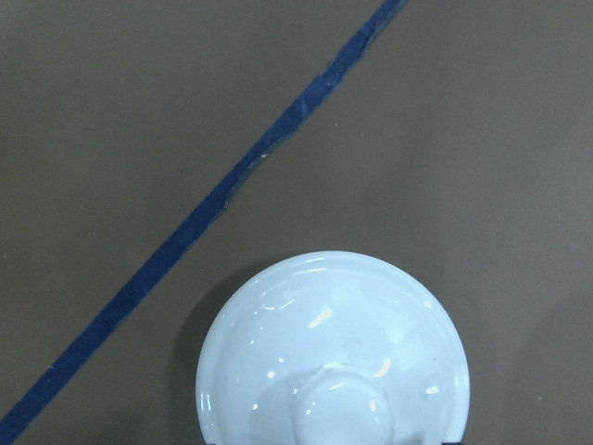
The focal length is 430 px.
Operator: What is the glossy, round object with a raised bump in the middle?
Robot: A white lid
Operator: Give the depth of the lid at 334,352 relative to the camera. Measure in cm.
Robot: 17.1 centimetres
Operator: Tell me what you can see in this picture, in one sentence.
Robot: A shiny white round lid with a knob in its middle sits on a dark grey-brown surface, with a blue strip running diagonally across it.
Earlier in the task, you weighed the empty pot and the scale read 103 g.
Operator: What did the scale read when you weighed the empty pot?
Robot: The scale read 103 g.
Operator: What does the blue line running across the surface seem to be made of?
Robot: It seems to be made of adhesive tape.
